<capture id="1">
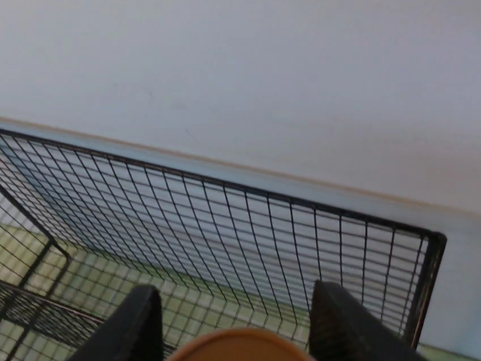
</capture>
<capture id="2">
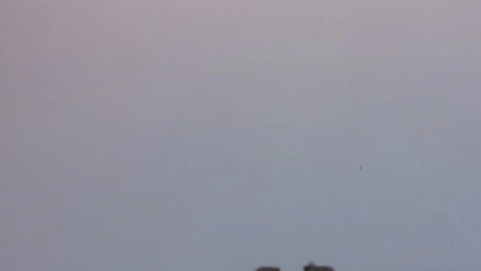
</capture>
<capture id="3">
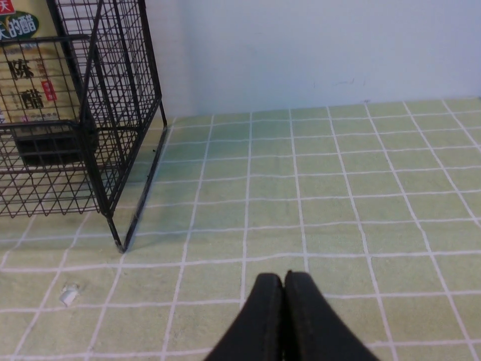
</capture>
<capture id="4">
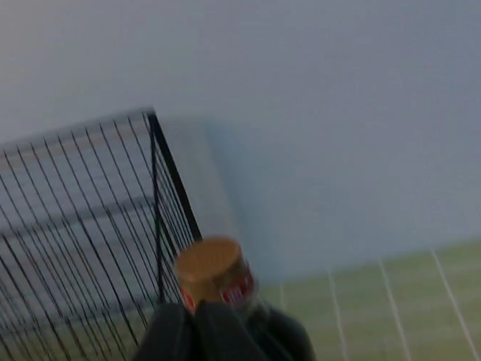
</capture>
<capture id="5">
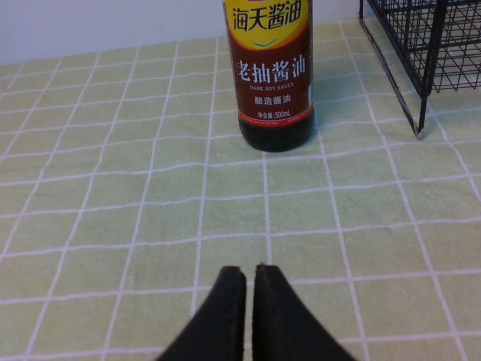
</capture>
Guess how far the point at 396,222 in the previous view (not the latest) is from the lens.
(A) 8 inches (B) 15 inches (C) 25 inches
C
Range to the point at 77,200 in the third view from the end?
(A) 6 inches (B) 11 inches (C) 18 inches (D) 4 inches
C
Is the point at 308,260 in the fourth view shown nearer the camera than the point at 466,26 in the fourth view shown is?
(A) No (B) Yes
A
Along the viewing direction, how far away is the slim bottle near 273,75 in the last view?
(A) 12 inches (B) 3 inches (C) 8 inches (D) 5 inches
A
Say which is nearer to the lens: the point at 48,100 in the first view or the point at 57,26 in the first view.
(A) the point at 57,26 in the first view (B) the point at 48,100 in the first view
A
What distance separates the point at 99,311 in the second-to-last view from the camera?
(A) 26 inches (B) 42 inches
A
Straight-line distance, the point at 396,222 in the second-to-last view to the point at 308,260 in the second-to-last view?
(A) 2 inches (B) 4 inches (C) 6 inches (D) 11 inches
B
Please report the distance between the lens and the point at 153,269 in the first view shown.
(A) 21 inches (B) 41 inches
A
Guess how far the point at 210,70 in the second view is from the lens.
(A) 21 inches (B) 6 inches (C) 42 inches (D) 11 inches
A
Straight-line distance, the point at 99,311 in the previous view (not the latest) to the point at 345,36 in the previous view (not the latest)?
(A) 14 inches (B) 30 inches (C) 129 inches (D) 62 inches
A
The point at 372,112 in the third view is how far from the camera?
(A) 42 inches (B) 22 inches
B
